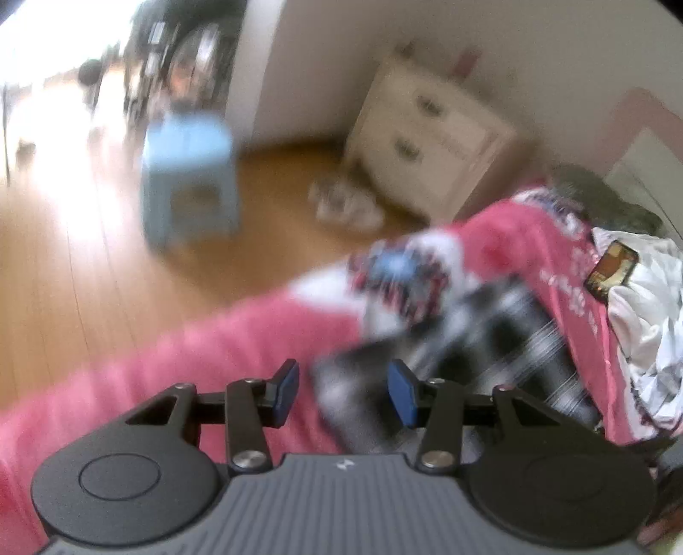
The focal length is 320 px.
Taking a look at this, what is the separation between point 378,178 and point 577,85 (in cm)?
91.9

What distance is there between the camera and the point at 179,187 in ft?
2.337

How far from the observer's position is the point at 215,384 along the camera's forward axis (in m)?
0.202

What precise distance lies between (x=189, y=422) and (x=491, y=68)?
4.883 feet

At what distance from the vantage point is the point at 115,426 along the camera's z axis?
0.061 meters

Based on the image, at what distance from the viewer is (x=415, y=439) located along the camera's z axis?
0.202m

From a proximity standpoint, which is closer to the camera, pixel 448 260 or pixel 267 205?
pixel 448 260

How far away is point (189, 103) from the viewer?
124.4 centimetres

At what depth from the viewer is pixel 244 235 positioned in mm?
947

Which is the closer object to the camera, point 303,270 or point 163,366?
point 163,366

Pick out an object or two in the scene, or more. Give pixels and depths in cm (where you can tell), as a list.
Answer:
- pink bedspread (239, 346): 22.7 cm
- light blue stool (187, 179): 70.9 cm
- wooden floor (86, 265): 70.4 cm
- white drawer cabinet (431, 136): 94.4 cm
- crumpled white garment (644, 324)
- black-and-white checked garment (490, 337): 26.4 cm

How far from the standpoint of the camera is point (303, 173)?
1222mm

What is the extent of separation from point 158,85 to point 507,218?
1.534 m

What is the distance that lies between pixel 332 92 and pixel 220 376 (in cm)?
125.7

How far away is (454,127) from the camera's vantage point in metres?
0.867

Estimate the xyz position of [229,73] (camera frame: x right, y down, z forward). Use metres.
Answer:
(-0.519, -0.963, 1.098)

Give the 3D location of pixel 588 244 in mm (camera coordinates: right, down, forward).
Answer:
(592, -114, 608)

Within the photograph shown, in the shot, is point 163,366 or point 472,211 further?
point 472,211
